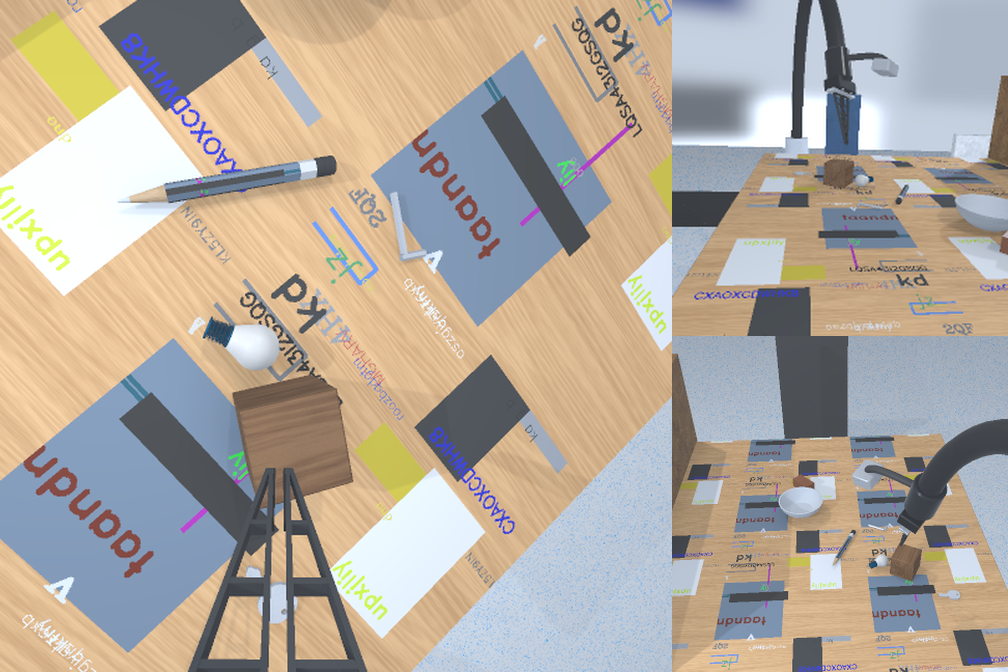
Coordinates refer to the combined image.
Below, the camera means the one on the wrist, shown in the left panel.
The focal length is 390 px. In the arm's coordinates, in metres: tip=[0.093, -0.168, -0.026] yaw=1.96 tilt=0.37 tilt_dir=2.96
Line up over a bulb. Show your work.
Bulb: at (245, 342)
Where the gripper would land: (263, 442)
Gap right in the picture ≈ -0.005 m
Gap up in the picture ≈ 0.048 m
Picture right, in the arm's axes = (cos(yaw), sin(yaw)) = (cos(1.96), sin(1.96)) = (-0.379, 0.925)
Picture up, in the arm's axes = (-sin(yaw), cos(yaw)) = (-0.925, -0.379)
Move = gap right · picture right + gap up · picture up = -0.005 · (-0.379, 0.925) + 0.048 · (-0.925, -0.379) = (-0.043, -0.023) m
Target = tip + move = (0.093, -0.168) + (-0.043, -0.023) = (0.050, -0.191) m
Length of the move = √((-0.043)² + (-0.023)²) = 0.049 m
Lined up before the move (within 0.02 m)? 0.049 ≥ 0.02, so no
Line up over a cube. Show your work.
Cube: at (294, 434)
Where the gripper would land: (263, 442)
Gap right in the picture ≈ 0.015 m
Gap up in the picture ≈ 0.003 m
Picture right, in the arm's axes = (cos(yaw), sin(yaw)) = (cos(1.96), sin(1.96)) = (-0.379, 0.925)
Picture up, in the arm's axes = (-sin(yaw), cos(yaw)) = (-0.925, -0.379)
Move = gap right · picture right + gap up · picture up = 0.015 · (-0.379, 0.925) + 0.003 · (-0.925, -0.379) = (-0.008, 0.013) m
Target = tip + move = (0.093, -0.168) + (-0.008, 0.013) = (0.085, -0.155) m
Length of the move = √((-0.008)² + 0.013²) = 0.015 m
Lined up before the move (within 0.02 m)? 0.015 < 0.02, so yes
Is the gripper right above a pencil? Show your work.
Pencil: at (237, 181)
Where the gripper would land: (263, 442)
Gap right in the picture ≈ -0.008 m
Gap up in the picture ≈ 0.137 m
Picture right, in the arm's axes = (cos(yaw), sin(yaw)) = (cos(1.96), sin(1.96)) = (-0.379, 0.925)
Picture up, in the arm's axes = (-sin(yaw), cos(yaw)) = (-0.925, -0.379)
Move = gap right · picture right + gap up · picture up = -0.008 · (-0.379, 0.925) + 0.137 · (-0.925, -0.379) = (-0.124, -0.059) m
Target = tip + move = (0.093, -0.168) + (-0.124, -0.059) = (-0.031, -0.227) m
Length of the move = √((-0.124)² + (-0.059)²) = 0.137 m
Lined up (within 0.02 m)? 0.137 ≥ 0.02, so no
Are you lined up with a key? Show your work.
Key: at (275, 598)
Where the gripper would land: (263, 442)
Gap right in the picture ≈ 0.015 m
Gap up in the picture ≈ -0.115 m
Picture right, in the arm's axes = (cos(yaw), sin(yaw)) = (cos(1.96), sin(1.96)) = (-0.379, 0.925)
Picture up, in the arm's axes = (-sin(yaw), cos(yaw)) = (-0.925, -0.379)
Move = gap right · picture right + gap up · picture up = 0.015 · (-0.379, 0.925) + (-0.115) · (-0.925, -0.379) = (0.101, 0.057) m
Target = tip + move = (0.093, -0.168) + (0.101, 0.057) = (0.194, -0.111) m
Length of the move = √(0.101² + 0.057²) = 0.116 m
Lined up (within 0.02 m)? 0.116 ≥ 0.02, so no
